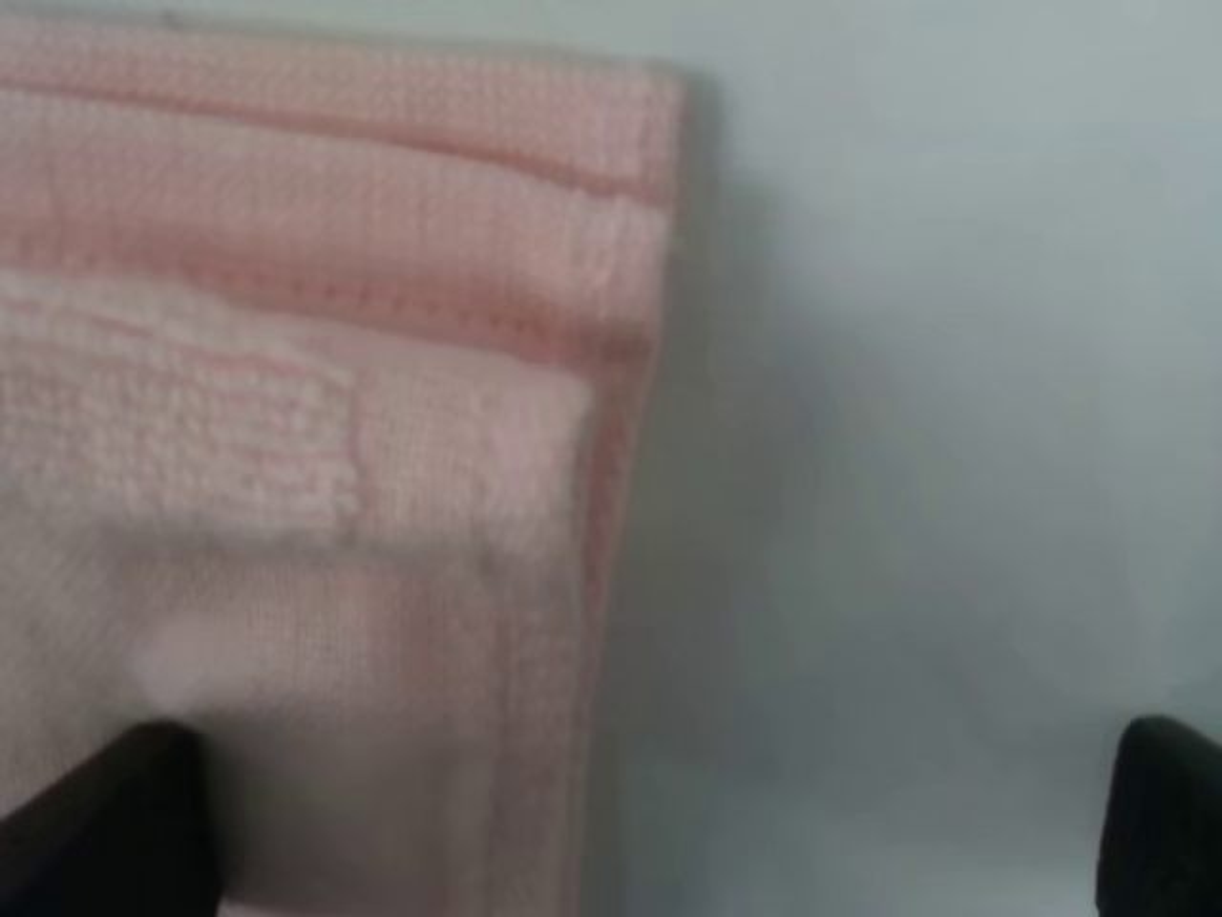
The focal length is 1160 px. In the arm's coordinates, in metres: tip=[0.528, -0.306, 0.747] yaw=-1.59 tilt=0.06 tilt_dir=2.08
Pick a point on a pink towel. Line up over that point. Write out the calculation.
Pink towel: at (323, 383)
Going straight down, the gripper lands at: (639, 744)
Gap right in the image: about -0.026 m
Gap up in the image: about 0.045 m
Image right, in the arm's axes = (cos(yaw), sin(yaw)) = (cos(-1.59), sin(-1.59)) = (-0.019, -1.000)
Image up, in the arm's axes = (-sin(yaw), cos(yaw)) = (1.000, -0.019)
Move = gap right * image right + gap up * image up = -0.026 * (-0.019, -1.000) + 0.045 * (1.000, -0.019) = (0.045, 0.025) m
Target = tip + move = (0.528, -0.306) + (0.045, 0.025) = (0.573, -0.281) m
Length of the move = sqrt(0.045^2 + 0.025^2) = 0.051 m
Lined up before moving (within 0.02 m)? 0.051 >= 0.02, so no
